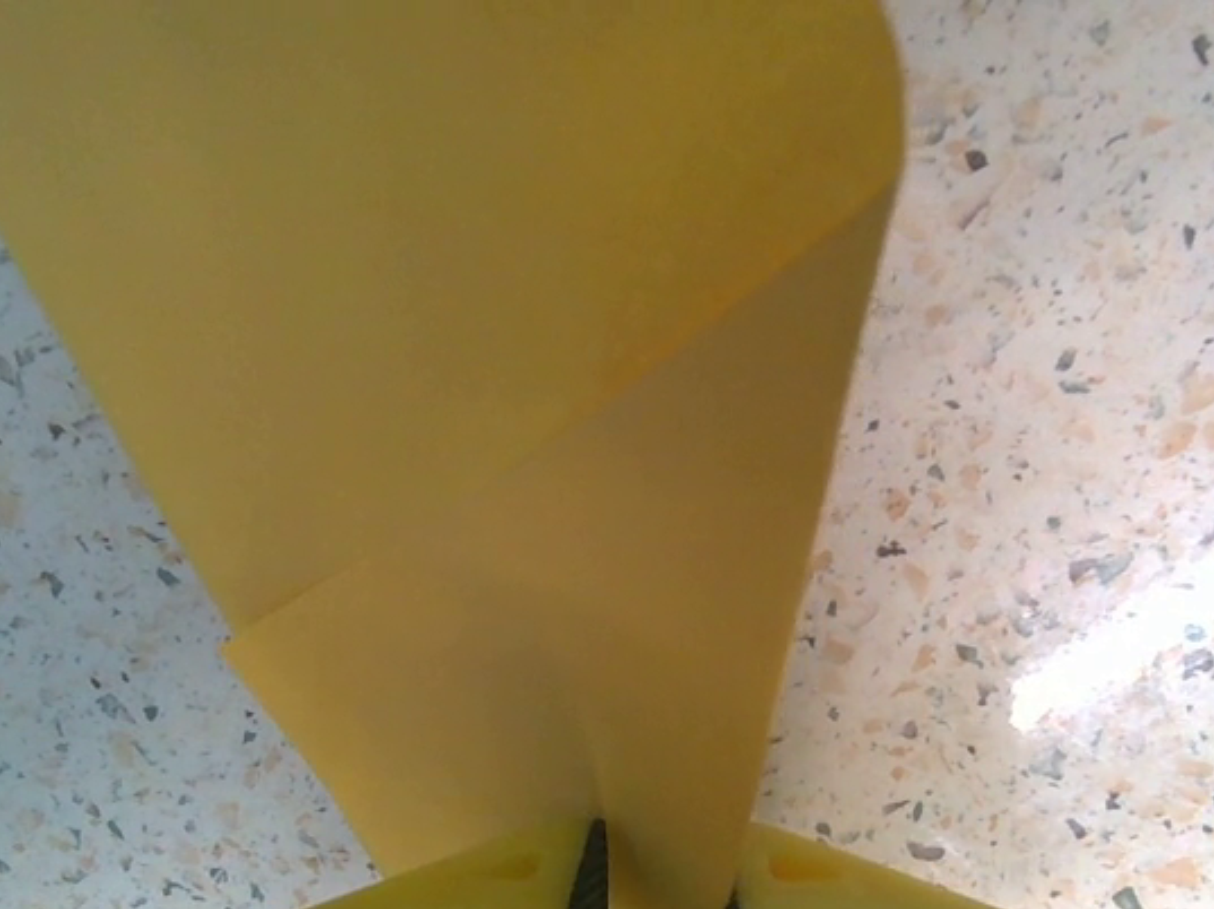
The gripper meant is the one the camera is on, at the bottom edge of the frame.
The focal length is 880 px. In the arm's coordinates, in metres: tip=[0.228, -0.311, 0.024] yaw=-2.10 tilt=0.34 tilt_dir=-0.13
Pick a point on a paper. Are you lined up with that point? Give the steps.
Paper: pixel (457, 306)
Spot straight below the gripper: (657, 850)
Error right in the picture ≈ -0.023 m
Error up in the picture ≈ 0.059 m
Picture right, in the arm's axes = (cos(yaw), sin(yaw)) = (cos(-2.10), sin(-2.10)) = (-0.505, -0.863)
Picture up, in the arm's axes = (-sin(yaw), cos(yaw)) = (0.863, -0.505)
Move = error right * picture right + error up * picture up = -0.023 * (-0.505, -0.863) + 0.059 * (0.863, -0.505) = (0.063, -0.010) m
New position = tip + move = (0.228, -0.311) + (0.063, -0.010) = (0.291, -0.321) m
Length of the move = sqrt(0.063^2 + (-0.010)^2) = 0.064 m
Lined up (within 0.02 m)? 0.064 >= 0.02, so no
